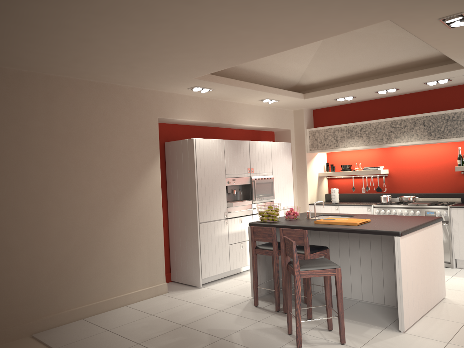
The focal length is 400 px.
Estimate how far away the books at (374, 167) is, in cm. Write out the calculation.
Edge pixels: (363, 168), (384, 167)
Physical size ≈ 41.3 cm
Size in the image = √((384 − 363)² + (168 − 167)²) = 21 px
Depth = focal length × physical size / size in the image = 400 × 41.3 / 21 = 786.7 cm
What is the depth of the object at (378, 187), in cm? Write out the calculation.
Edge pixels: (377, 175), (378, 191)
Physical size ≈ 32.4 cm
Size in the image = √((378 − 377)² + (191 − 175)²) = 16 px
Depth = focal length × physical size / size in the image = 400 × 32.4 / 16 = 810.0 cm
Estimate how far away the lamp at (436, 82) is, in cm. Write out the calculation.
Edge pixels: (425, 84), (450, 79)
Physical size ≈ 40.9 cm
Size in the image = √((450 − 425)² + (84 − 79)²) = 25 px
Depth = focal length × physical size / size in the image = 400 × 40.9 / 25 = 654.4 cm
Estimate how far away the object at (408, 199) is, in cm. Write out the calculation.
Edge pixels: (398, 198), (417, 197)
Physical size ≈ 34.7 cm
Size in the image = √((417 − 398)² + (198 − 197)²) = 19 px
Depth = focal length × physical size / size in the image = 400 × 34.7 / 19 = 730.5 cm
